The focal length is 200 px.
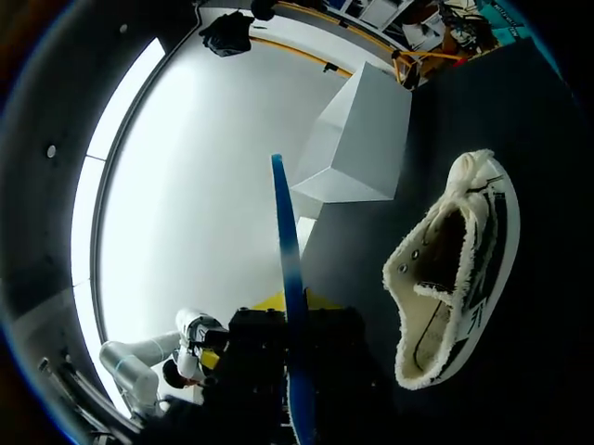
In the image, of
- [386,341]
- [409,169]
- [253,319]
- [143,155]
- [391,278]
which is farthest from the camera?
[143,155]

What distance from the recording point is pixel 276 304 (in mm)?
99

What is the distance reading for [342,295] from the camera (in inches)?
15.35

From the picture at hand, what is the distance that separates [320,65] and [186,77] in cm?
137.2

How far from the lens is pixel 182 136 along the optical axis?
1355 millimetres

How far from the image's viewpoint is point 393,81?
328 millimetres

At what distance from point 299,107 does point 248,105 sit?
1.485 feet

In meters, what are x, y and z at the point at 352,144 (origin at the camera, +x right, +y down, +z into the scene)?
(0.092, -0.133, 0.310)

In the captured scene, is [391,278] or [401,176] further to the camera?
[401,176]

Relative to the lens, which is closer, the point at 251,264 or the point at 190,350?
the point at 190,350

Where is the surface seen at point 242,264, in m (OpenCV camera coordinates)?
(-0.467, 0.361, 1.544)

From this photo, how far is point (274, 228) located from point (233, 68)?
161.5 cm

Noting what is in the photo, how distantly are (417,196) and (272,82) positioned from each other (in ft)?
5.824

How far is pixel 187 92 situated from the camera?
131.4 centimetres

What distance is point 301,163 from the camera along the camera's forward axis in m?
0.670

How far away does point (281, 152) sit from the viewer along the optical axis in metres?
1.544

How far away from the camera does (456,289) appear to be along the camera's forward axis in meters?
0.089
